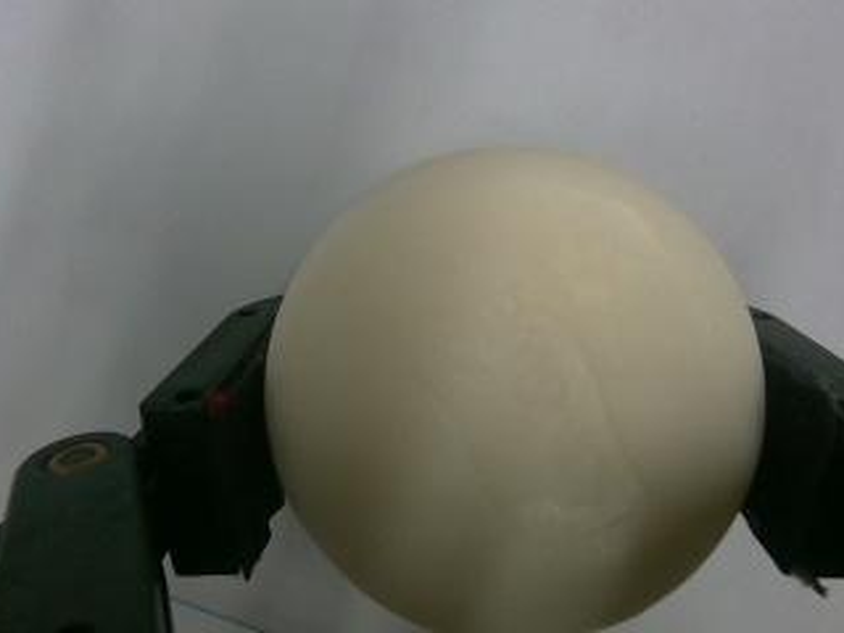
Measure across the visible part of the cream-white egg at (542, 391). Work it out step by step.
Actual size ≈ 6.4 cm
Opposite edges: (267, 391), (760, 391)
Size in pixels = 760 − 267 = 493 px
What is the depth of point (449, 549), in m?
0.069
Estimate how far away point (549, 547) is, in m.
0.068
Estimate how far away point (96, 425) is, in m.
0.109
